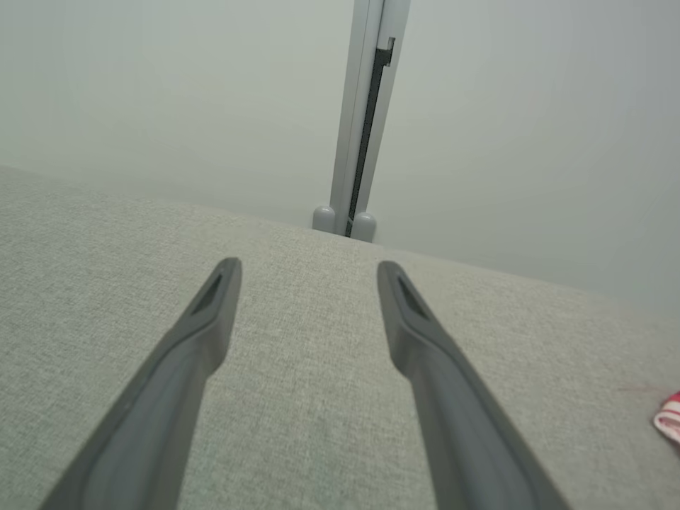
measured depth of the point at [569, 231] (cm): 55.0
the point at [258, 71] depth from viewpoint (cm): 50.9
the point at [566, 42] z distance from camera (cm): 42.5
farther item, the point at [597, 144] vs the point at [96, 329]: point at [597, 144]
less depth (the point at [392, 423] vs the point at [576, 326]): point at [392, 423]
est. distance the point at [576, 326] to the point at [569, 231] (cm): 35.2
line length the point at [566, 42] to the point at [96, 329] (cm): 55.8
